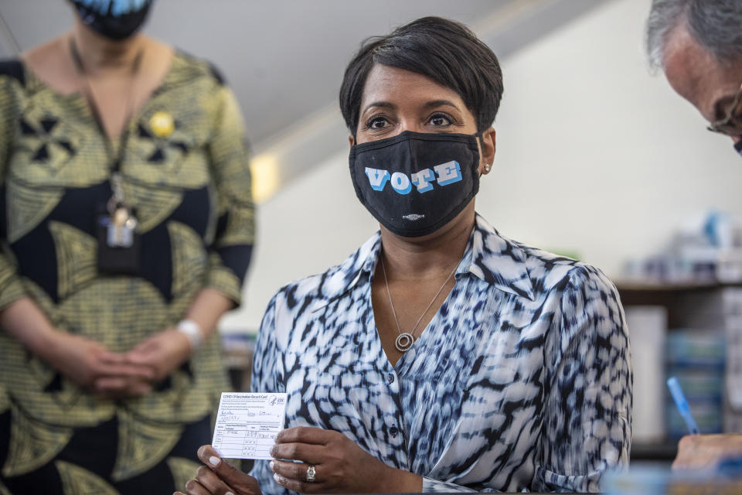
- Tell which is farther away: the black face mask at pixel column 416, row 179 or the id badge.
- The id badge
- Range to the silver necklace?
- Around 1.78 metres
- Tell me if the lanyard is beyond 1 metre from the camera. Write 1 for yes and 0 for no.
- 1
- The white paper: less than 3 metres from camera? Write 1 for yes and 0 for no.
- 1
